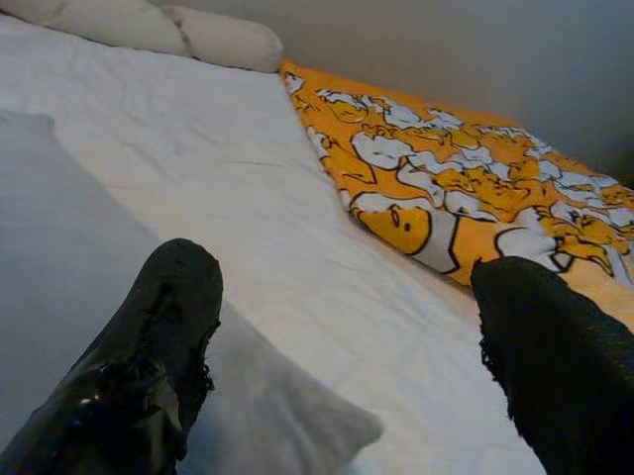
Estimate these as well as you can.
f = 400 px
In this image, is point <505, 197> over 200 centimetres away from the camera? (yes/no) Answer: no
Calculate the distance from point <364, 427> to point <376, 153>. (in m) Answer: about 0.611 metres
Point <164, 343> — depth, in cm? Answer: about 6.6 centimetres
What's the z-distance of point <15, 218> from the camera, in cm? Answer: about 20.1 centimetres
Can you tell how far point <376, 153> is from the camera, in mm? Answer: about 774 millimetres
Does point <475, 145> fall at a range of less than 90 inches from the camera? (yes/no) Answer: yes
